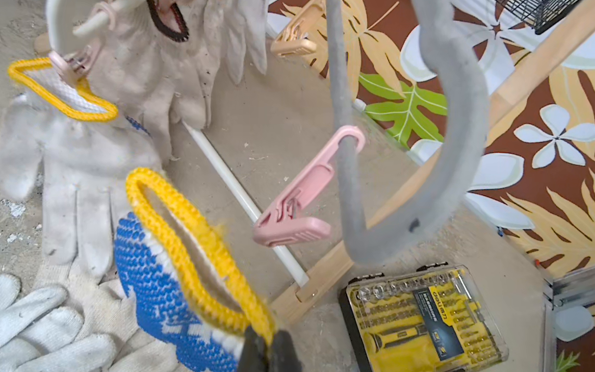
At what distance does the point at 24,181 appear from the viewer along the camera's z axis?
0.320 m

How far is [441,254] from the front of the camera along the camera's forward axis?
54.9 centimetres

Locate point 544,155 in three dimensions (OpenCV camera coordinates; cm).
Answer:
(37.4, -4.6, 57.2)

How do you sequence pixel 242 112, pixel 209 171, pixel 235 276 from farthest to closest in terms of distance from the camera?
pixel 242 112 → pixel 209 171 → pixel 235 276

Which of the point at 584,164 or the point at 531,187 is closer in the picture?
the point at 584,164

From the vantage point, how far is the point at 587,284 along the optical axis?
63.1cm

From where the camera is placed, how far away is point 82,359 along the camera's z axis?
0.270 metres

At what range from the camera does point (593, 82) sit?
490 mm

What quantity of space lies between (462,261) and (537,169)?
0.185 meters

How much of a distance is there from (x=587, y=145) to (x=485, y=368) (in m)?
0.330

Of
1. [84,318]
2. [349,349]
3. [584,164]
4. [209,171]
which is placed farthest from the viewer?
[584,164]

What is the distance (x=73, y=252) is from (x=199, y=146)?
0.609 ft

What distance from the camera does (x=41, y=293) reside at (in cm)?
29.3

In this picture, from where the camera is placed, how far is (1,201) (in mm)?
317

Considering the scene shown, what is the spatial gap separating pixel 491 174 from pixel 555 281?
215 mm

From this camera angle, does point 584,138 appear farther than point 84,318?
Yes

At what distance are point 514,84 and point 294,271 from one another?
0.917ft

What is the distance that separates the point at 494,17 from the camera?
497 mm

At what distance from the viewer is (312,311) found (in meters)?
0.412

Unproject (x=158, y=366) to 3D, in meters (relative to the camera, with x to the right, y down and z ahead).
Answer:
(-0.124, 0.147, 0.312)

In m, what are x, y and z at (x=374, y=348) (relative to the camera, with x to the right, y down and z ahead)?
(0.079, 0.158, 0.395)

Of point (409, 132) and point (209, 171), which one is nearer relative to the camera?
point (209, 171)

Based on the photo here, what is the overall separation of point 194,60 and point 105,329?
0.861 ft
